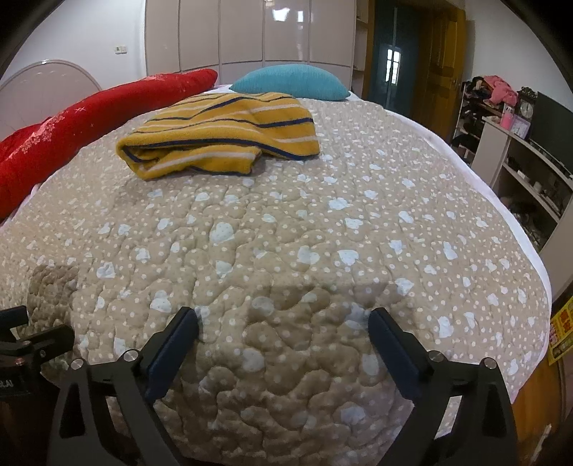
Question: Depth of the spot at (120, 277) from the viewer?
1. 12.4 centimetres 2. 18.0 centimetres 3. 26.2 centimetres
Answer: 1

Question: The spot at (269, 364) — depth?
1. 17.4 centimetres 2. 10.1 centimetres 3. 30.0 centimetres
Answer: 2

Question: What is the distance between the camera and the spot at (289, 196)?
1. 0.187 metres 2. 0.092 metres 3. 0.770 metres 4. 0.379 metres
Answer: 1

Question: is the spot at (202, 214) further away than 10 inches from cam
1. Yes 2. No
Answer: 2

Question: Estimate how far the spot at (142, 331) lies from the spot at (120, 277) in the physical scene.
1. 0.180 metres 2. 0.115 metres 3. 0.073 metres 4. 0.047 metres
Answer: 4

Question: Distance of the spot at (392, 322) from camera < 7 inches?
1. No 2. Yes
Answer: 2

